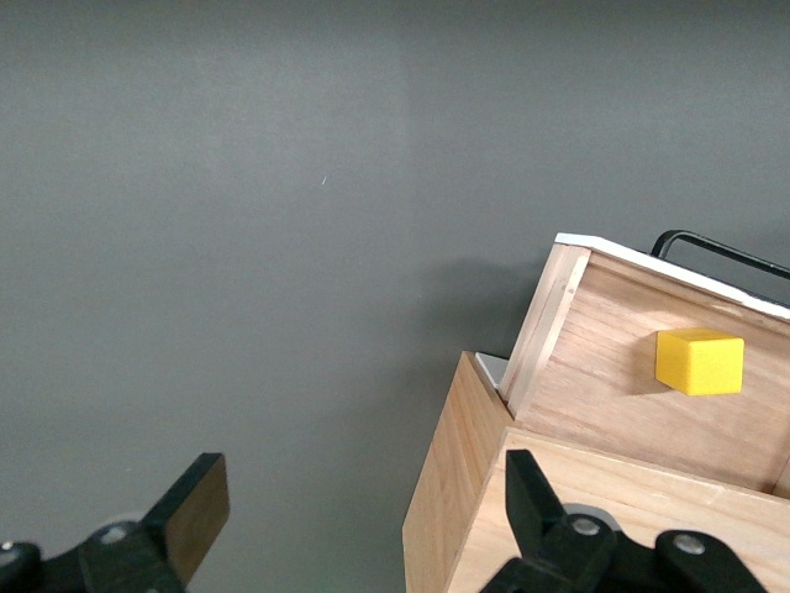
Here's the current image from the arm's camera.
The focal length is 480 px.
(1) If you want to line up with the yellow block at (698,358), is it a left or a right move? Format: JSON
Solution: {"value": "right"}
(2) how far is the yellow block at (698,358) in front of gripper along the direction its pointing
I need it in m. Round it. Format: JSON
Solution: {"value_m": 0.24}
